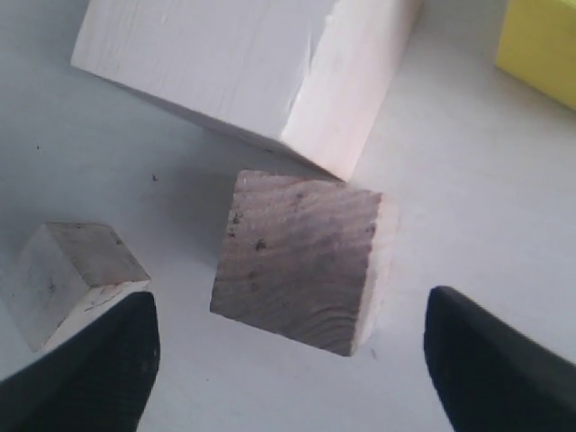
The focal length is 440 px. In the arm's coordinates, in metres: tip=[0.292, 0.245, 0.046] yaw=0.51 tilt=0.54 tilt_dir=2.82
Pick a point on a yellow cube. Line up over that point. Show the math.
Yellow cube: pixel (536, 51)
Going straight down, the gripper lands at: (308, 312)
Offset right in the picture ≈ 0.064 m
Offset up in the picture ≈ 0.080 m
Picture right, in the arm's axes = (cos(yaw), sin(yaw)) = (cos(0.51), sin(0.51)) = (0.873, 0.488)
Picture up, in the arm's axes = (-sin(yaw), cos(yaw)) = (-0.488, 0.873)
Move = offset right × picture right + offset up × picture up = 0.064 × (0.873, 0.488) + 0.080 × (-0.488, 0.873) = (0.017, 0.101) m
Goal = tip + move = (0.292, 0.245) + (0.017, 0.101) = (0.309, 0.346) m
Distance to move = √(0.017² + 0.101²) = 0.102 m
Lined up already (within 0.02 m)? 0.102 ≥ 0.02, so no
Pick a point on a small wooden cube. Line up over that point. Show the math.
Small wooden cube: pixel (307, 256)
Going straight down, the gripper lands at: (308, 312)
Offset right in the picture ≈ -0.001 m
Offset up in the picture ≈ 0.017 m
Picture right, in the arm's axes = (cos(yaw), sin(yaw)) = (cos(0.51), sin(0.51)) = (0.873, 0.488)
Picture up, in the arm's axes = (-sin(yaw), cos(yaw)) = (-0.488, 0.873)
Move = offset right × picture right + offset up × picture up = -0.001 × (0.873, 0.488) + 0.017 × (-0.488, 0.873) = (-0.009, 0.014) m
Goal = tip + move = (0.292, 0.245) + (-0.009, 0.014) = (0.283, 0.259) m
Distance to move = √((-0.009)² + 0.014²) = 0.017 m
Lined up already (within 0.02 m)? 0.017 < 0.02, so yes
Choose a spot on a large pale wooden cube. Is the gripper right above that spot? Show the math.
Large pale wooden cube: pixel (291, 76)
Going straight down, the gripper lands at: (308, 312)
Offset right in the picture ≈ 0.003 m
Offset up in the picture ≈ 0.064 m
Picture right, in the arm's axes = (cos(yaw), sin(yaw)) = (cos(0.51), sin(0.51)) = (0.873, 0.488)
Picture up, in the arm's axes = (-sin(yaw), cos(yaw)) = (-0.488, 0.873)
Move = offset right × picture right + offset up × picture up = 0.003 × (0.873, 0.488) + 0.064 × (-0.488, 0.873) = (-0.029, 0.057) m
Goal = tip + move = (0.292, 0.245) + (-0.029, 0.057) = (0.263, 0.302) m
Distance to move = √((-0.029)² + 0.057²) = 0.064 m
Lined up (within 0.02 m)? 0.064 ≥ 0.02, so no
